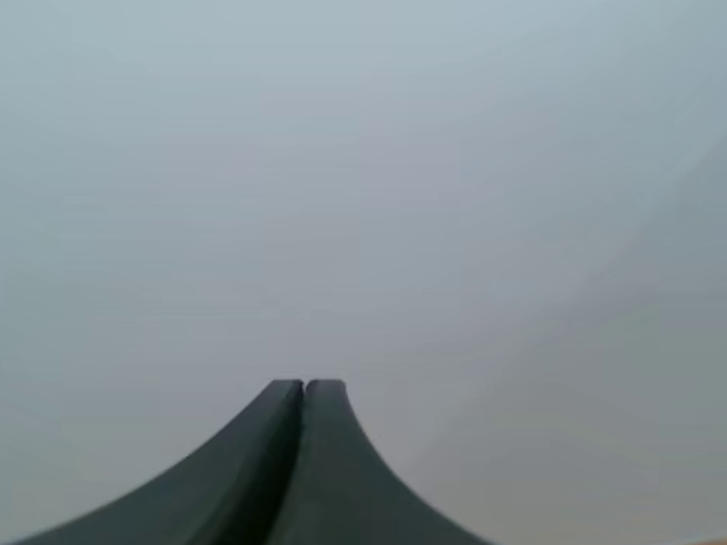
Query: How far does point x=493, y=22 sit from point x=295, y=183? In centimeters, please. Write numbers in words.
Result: Twenty centimetres.
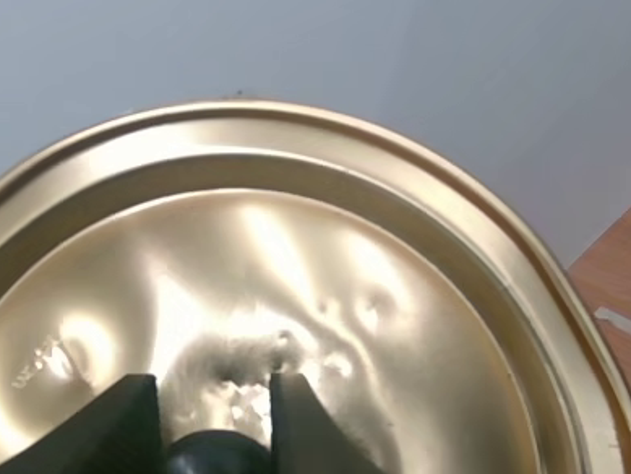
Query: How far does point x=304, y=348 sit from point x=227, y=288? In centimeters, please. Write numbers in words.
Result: Two centimetres.
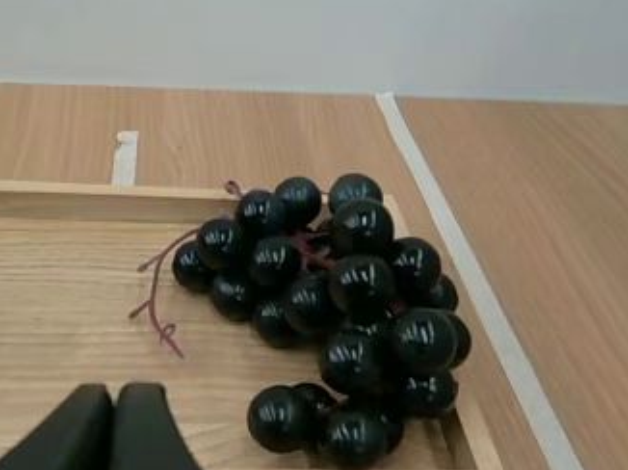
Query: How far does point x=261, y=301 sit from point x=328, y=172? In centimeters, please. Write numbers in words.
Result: Fifteen centimetres.
